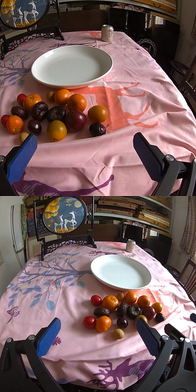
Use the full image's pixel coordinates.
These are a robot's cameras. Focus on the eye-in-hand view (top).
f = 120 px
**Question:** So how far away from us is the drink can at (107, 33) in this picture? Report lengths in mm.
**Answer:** 544 millimeters

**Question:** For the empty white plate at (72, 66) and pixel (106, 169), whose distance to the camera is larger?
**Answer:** the empty white plate at (72, 66)

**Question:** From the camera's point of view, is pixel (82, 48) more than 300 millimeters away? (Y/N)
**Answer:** Y

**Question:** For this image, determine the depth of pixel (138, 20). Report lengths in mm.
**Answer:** 2272 millimeters

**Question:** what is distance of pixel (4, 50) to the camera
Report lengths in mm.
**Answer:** 482 millimeters

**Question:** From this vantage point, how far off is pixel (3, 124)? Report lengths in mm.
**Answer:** 182 millimeters

